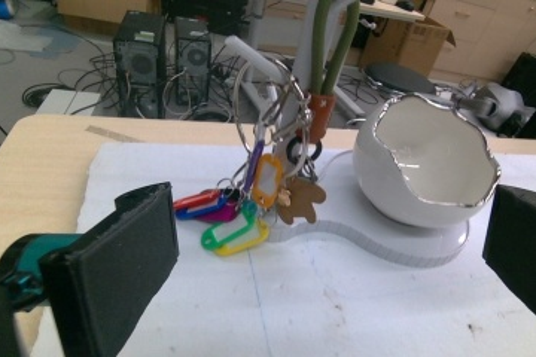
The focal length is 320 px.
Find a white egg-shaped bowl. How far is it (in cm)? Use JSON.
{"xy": [428, 159], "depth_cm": 36.5}
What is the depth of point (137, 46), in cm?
125.5
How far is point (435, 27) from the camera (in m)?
2.020
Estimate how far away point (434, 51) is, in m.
2.126
